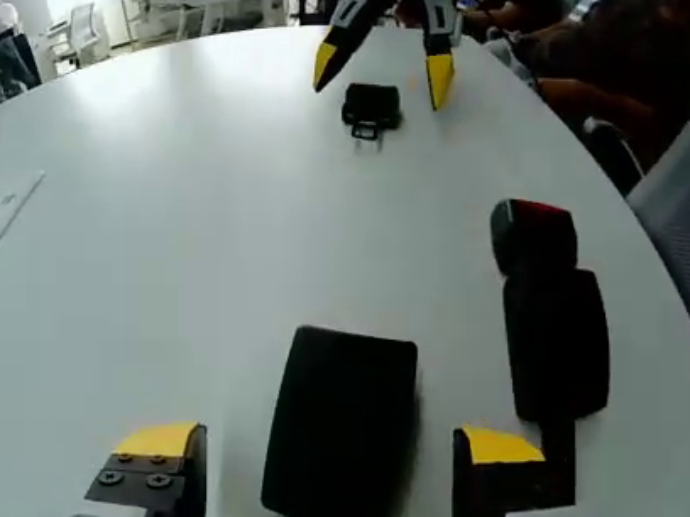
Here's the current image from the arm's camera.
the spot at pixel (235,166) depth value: 10.0 in.
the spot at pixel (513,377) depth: 5.9 in.
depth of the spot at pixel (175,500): 2.4 in.
